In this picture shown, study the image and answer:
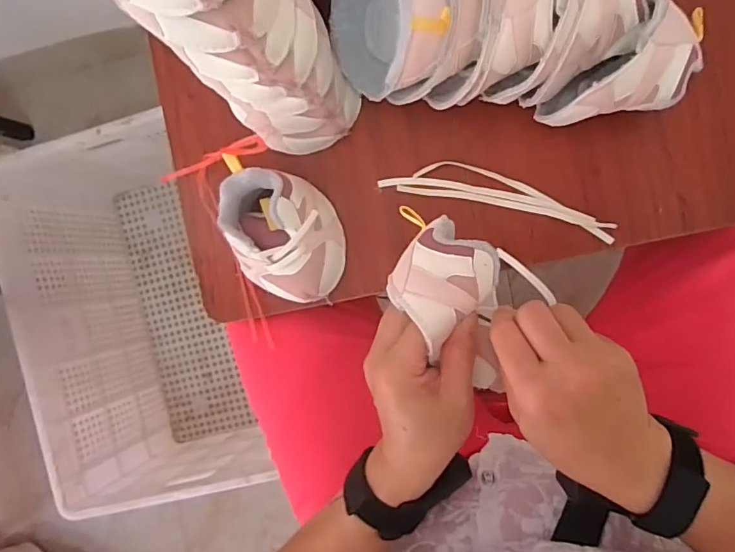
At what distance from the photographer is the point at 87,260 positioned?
104.7 centimetres

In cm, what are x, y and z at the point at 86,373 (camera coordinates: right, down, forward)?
(-50.9, 17.9, 97.6)

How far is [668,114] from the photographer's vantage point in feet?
1.41

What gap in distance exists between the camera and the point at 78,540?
1.23 m

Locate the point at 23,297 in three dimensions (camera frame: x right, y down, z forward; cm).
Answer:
(-56.6, 3.6, 89.5)

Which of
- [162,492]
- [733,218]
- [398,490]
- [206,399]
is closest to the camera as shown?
[398,490]

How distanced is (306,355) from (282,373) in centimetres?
3.1

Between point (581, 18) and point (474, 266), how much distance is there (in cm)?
21.6

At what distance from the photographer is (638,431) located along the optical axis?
0.27 m

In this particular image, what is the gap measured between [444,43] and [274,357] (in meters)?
0.34

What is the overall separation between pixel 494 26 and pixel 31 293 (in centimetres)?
87.4

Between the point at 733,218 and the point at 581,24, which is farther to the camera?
the point at 733,218

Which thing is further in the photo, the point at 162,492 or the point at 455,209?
the point at 162,492

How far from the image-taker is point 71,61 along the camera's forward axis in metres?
1.17

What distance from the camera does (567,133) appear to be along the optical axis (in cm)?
44.3

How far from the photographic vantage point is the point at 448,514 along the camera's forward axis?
1.302 ft

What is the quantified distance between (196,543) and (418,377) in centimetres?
110.0

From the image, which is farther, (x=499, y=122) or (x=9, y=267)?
(x=9, y=267)

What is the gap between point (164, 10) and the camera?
1.112 ft

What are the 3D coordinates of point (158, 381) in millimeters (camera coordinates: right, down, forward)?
(-450, 229, 1143)

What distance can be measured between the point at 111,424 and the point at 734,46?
110.1cm

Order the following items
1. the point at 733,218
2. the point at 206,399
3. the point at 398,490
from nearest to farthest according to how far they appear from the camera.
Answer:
the point at 398,490
the point at 733,218
the point at 206,399

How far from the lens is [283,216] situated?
0.46m
